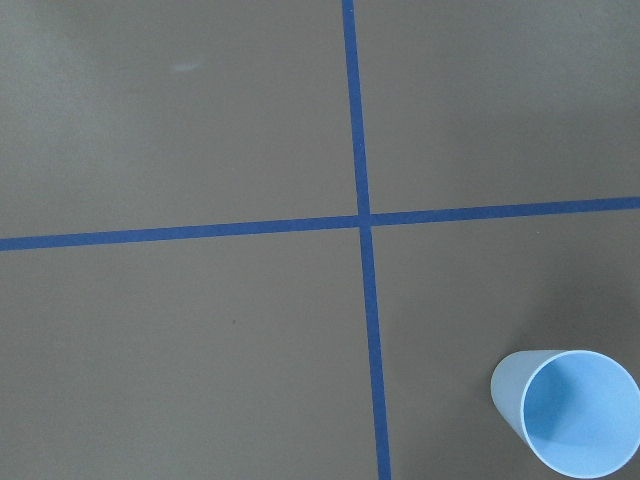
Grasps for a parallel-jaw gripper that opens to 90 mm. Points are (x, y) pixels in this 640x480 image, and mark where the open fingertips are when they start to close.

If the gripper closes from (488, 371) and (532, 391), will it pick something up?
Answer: Yes

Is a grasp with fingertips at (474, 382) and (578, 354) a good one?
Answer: No

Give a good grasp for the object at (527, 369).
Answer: [[489, 374], [530, 390]]

